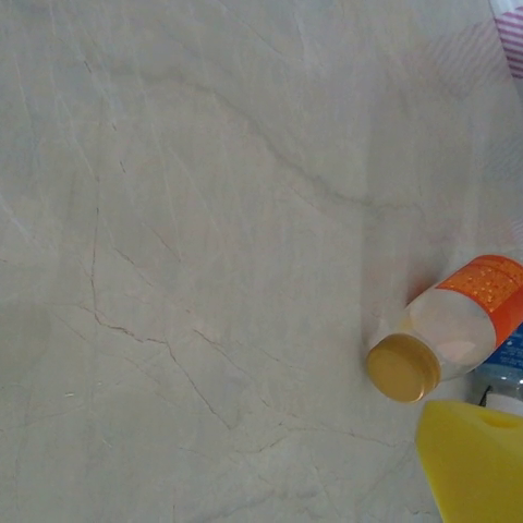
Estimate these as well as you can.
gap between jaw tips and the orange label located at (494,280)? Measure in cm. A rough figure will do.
Looks like 30 centimeters.
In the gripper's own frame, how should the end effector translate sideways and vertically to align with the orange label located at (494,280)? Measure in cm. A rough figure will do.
The gripper should go 21 centimeters to the right and 7 centimeters down.
